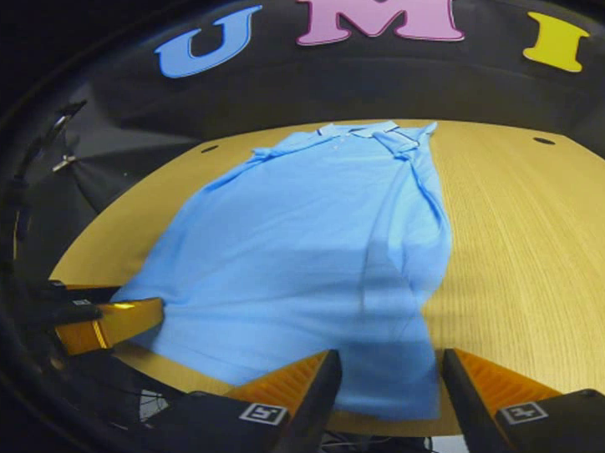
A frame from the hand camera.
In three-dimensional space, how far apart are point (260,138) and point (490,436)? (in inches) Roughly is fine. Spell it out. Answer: Thirty inches.
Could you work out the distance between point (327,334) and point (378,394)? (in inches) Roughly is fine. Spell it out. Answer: Two inches.
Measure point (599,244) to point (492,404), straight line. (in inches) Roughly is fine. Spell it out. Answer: Ten inches.
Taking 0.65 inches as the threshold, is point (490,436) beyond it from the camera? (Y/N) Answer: Y.
